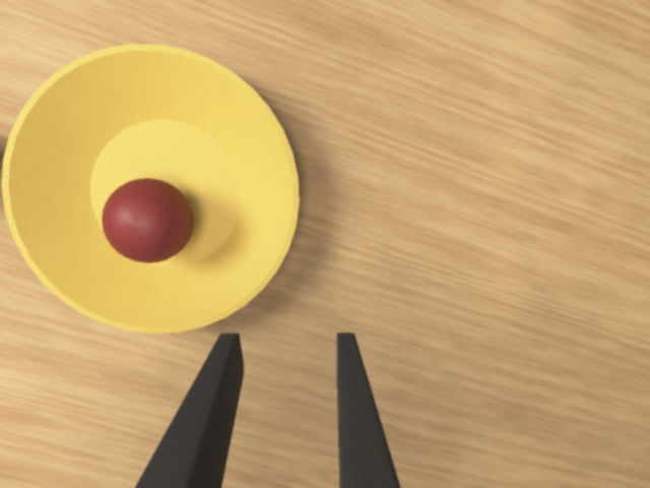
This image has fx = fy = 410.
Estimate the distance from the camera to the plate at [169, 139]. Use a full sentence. The plate at [169, 139] has a depth from the camera of 22.5 cm.
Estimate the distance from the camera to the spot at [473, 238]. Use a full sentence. The spot at [473, 238] has a depth from the camera of 25.2 cm.
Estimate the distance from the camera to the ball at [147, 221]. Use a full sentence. The ball at [147, 221] has a depth from the camera of 18.8 cm.
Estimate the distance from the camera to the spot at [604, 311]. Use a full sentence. The spot at [604, 311] has a depth from the camera of 26.6 cm.
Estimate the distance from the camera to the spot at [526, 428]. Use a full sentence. The spot at [526, 428] has a depth from the camera of 27.1 cm.
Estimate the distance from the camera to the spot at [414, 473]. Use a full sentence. The spot at [414, 473] has a depth from the camera of 26.8 cm.
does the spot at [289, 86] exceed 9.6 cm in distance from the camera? yep
